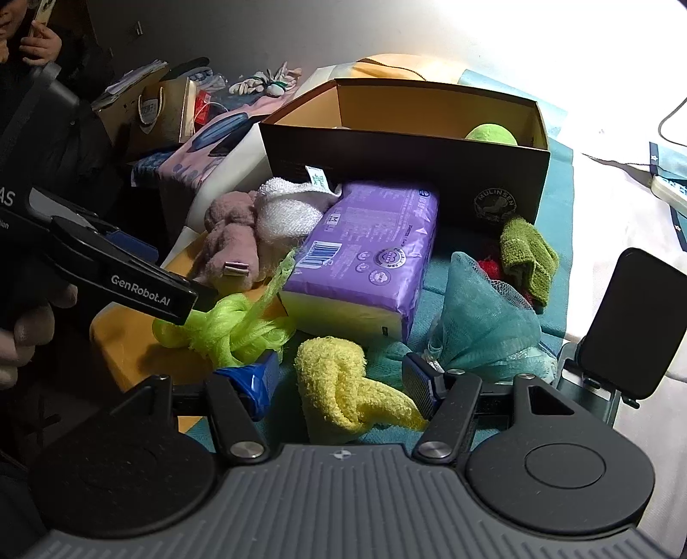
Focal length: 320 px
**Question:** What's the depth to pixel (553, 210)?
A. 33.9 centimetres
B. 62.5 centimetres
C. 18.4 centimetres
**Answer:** A

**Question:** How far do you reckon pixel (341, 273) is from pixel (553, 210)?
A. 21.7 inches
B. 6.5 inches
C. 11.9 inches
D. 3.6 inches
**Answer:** C

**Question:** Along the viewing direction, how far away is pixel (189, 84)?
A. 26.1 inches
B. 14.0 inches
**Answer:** A

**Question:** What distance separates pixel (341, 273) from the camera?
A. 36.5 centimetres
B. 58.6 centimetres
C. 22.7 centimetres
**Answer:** C

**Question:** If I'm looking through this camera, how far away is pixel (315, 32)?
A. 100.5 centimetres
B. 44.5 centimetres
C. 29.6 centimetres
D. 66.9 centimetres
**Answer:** D

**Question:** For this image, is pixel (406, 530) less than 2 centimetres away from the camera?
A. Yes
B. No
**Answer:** B

